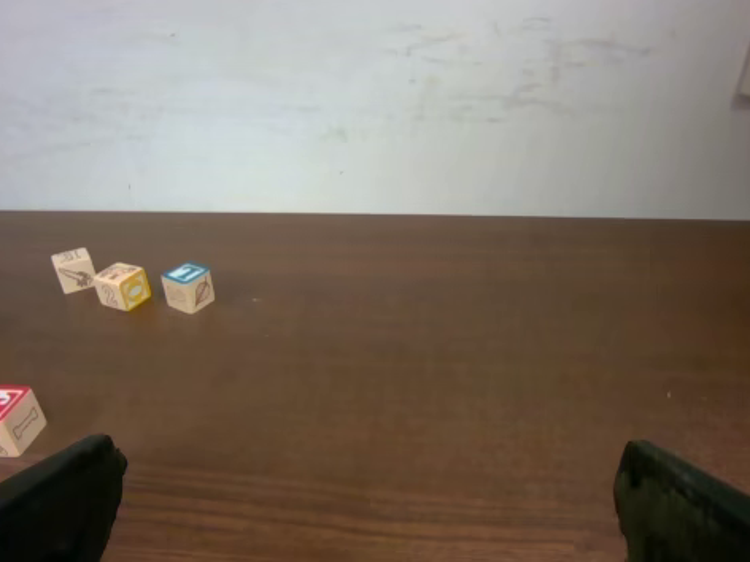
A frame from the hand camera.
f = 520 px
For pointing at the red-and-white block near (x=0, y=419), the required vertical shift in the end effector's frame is down.
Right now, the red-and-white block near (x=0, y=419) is 0.301 m from the gripper tips.
